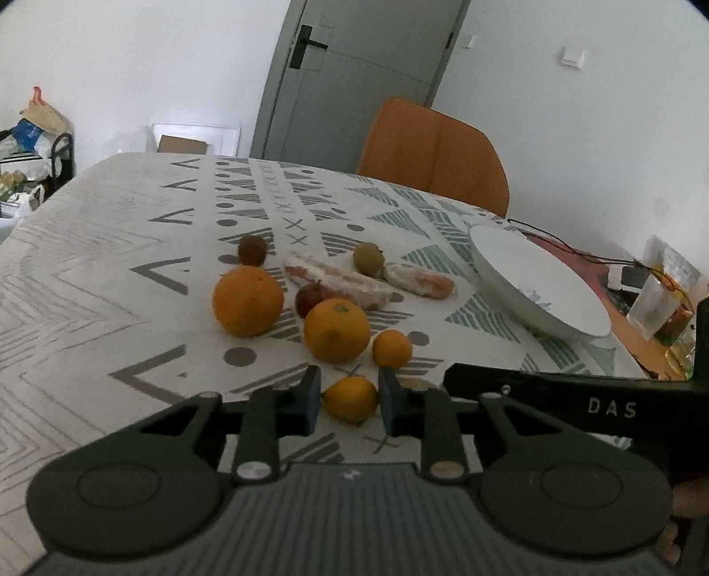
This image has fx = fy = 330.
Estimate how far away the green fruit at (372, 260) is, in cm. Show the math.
Physical span ≈ 2.7 cm
Opposite edges: (352, 259), (384, 261)
Span in the image = sqrt((384 - 352)^2 + (261 - 259)^2) = 32 px
Distance = focal length * physical span / span in the image = 330 * 2.7 / 32 = 27.8 cm
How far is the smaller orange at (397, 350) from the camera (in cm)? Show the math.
Physical span ≈ 2.5 cm
Opposite edges: (371, 345), (412, 353)
Span in the image = sqrt((412 - 371)^2 + (353 - 345)^2) = 42 px
Distance = focal length * physical span / span in the image = 330 * 2.5 / 42 = 19.6 cm
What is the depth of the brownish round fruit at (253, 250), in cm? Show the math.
Physical span ≈ 2.2 cm
Opposite edges: (237, 249), (267, 252)
Span in the image = sqrt((267 - 237)^2 + (252 - 249)^2) = 30 px
Distance = focal length * physical span / span in the image = 330 * 2.2 / 30 = 24.2 cm
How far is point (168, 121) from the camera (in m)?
1.233
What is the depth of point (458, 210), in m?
0.534
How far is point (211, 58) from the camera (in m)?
1.115
